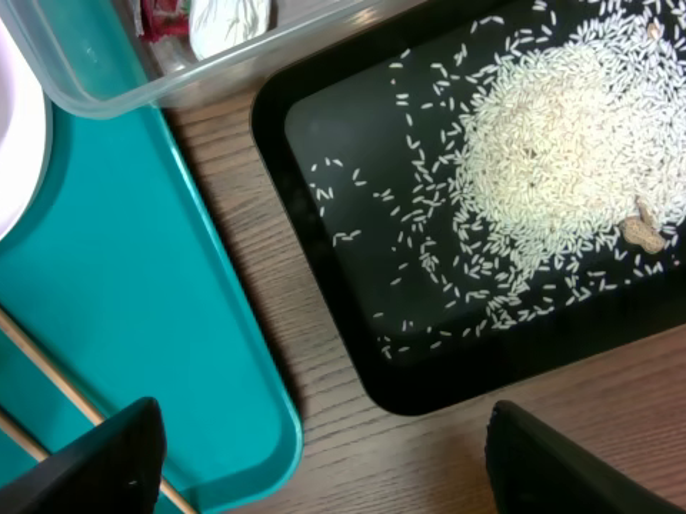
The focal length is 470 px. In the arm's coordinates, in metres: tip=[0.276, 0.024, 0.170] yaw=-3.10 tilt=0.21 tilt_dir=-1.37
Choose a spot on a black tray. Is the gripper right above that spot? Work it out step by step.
Black tray: pixel (470, 357)
Spot straight below the gripper: (335, 248)
Error right in the image ~ 0.079 m
Error up in the image ~ -0.062 m
Image right, in the arm's axes = (cos(yaw), sin(yaw)) = (cos(-3.10), sin(-3.10)) = (-0.999, -0.042)
Image up, in the arm's axes = (-sin(yaw), cos(yaw)) = (0.042, -0.999)
Move = error right * image right + error up * image up = 0.079 * (-0.999, -0.042) + (-0.062) * (0.042, -0.999) = (-0.082, 0.059) m
Goal = tip + move = (0.276, 0.024) + (-0.082, 0.059) = (0.194, 0.083) m
Length of the move = sqrt((-0.082)**2 + 0.059**2) = 0.101 m
Lined up (within 0.02 m)? 0.101 >= 0.02, so no
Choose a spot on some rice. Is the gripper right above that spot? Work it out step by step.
Rice: pixel (570, 129)
Spot straight below the gripper: (335, 248)
Error right in the image ~ 0.123 m
Error up in the image ~ 0.067 m
Image right, in the arm's axes = (cos(yaw), sin(yaw)) = (cos(-3.10), sin(-3.10)) = (-0.999, -0.042)
Image up, in the arm's axes = (-sin(yaw), cos(yaw)) = (0.042, -0.999)
Move = error right * image right + error up * image up = 0.123 * (-0.999, -0.042) + 0.067 * (0.042, -0.999) = (-0.120, -0.072) m
Goal = tip + move = (0.276, 0.024) + (-0.120, -0.072) = (0.156, -0.048) m
Length of the move = sqrt((-0.120)**2 + (-0.072)**2) = 0.140 m
Lined up (within 0.02 m)? 0.140 >= 0.02, so no
